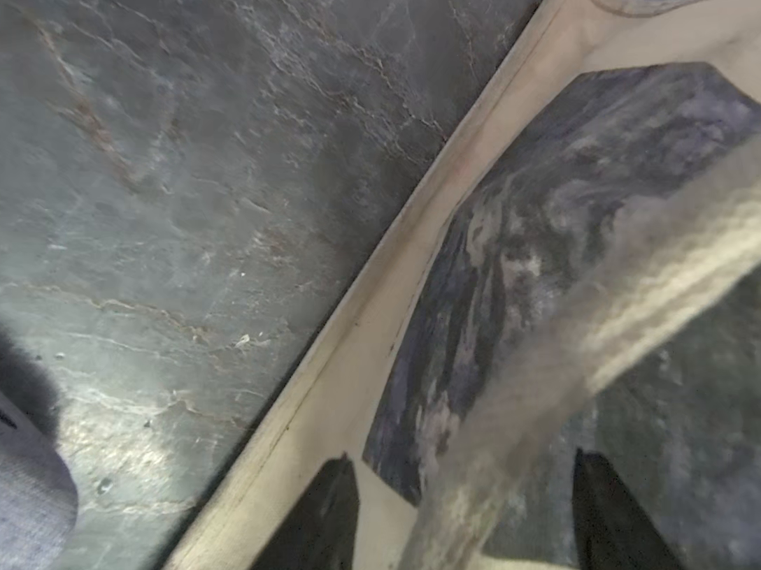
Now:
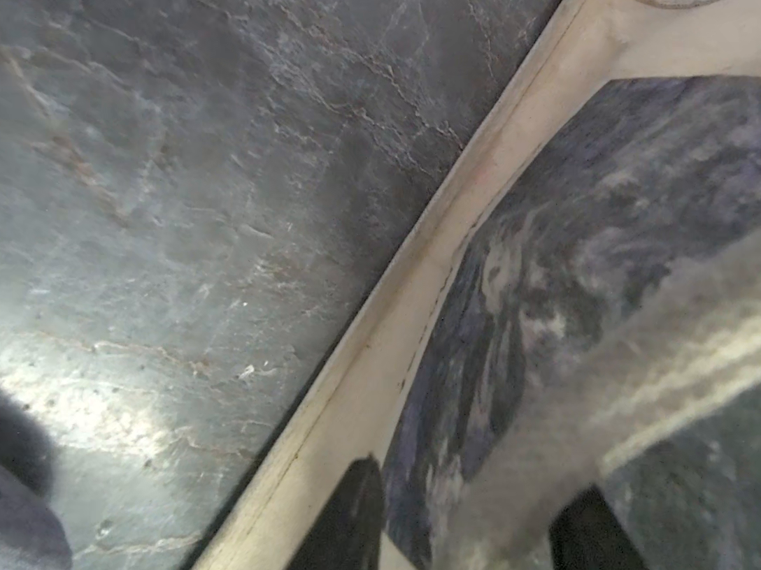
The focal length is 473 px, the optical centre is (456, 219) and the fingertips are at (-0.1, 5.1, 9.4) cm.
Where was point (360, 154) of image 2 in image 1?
[352, 140]
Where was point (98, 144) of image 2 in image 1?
[117, 114]
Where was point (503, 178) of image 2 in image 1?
[483, 166]
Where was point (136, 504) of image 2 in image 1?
[134, 464]
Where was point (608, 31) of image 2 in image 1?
[580, 37]
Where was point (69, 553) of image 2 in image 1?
[76, 495]
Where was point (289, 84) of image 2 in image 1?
[288, 71]
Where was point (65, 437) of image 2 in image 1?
[72, 390]
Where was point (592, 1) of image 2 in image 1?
[565, 10]
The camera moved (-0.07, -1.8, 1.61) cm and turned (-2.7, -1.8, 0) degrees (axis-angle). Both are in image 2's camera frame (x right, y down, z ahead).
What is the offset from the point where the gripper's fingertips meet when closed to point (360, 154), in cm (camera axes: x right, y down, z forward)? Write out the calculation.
Match in image 1: (352, 140)
Lens distortion: small
Corrected for the turn = (352, 140) rotated by (2.7, 1.8, 0) degrees = (367, 117)
Shift in y = 117 - 154 = -37 px
Pixels from centre = 117 - 219 = -102 px
Depth = (focal length * move down - pixels from centre * move ahead) / shift = (473 * (-1.8) - (-102) * 1.61) / (-37) = (-851.4 - (-164.22)) / (-37) = -687.18 / (-37) = 18.6 cm
Right of the camera: about -3.8 cm
Down from the camera: about -2.4 cm
From the fingertips = (right, down, depth) - fingertips = (-3.8, -2.4, 18.6) - (-0.1, 5.1, 9.4) = (-3.7, -7.5, 9.2) cm
Between the fingers? no
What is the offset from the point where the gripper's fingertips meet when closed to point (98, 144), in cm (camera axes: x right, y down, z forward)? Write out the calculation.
Match in image 1: (117, 114)
Lens distortion: small
Corrected for the turn = (117, 114) rotated by (2.7, 1.8, 0) degrees = (135, 93)
Shift in y = 93 - 144 = -51 px
Pixels from centre = 93 - 219 = -126 px
Depth = (focal length * move down - pixels from centre * move ahead) / shift = (473 * (-1.8) - (-126) * 1.61) / (-51) = (-851.4 - (-202.86)) / (-51) = -648.54 / (-51) = 12.7 cm
Right of the camera = (x - centre x) * depth / focal length = (98 - 456) * 12.7 / 473 = -9.6 cm
Down from the camera = (y - centre y) * depth / focal length = (144 - 219) * 12.7 / 473 = -2.0 cm
From the fingertips = (right, down, depth) - fingertips = (-9.6, -2.0, 12.7) - (-0.1, 5.1, 9.4) = (-9.5, -7.1, 3.3) cm
Between the fingers? no
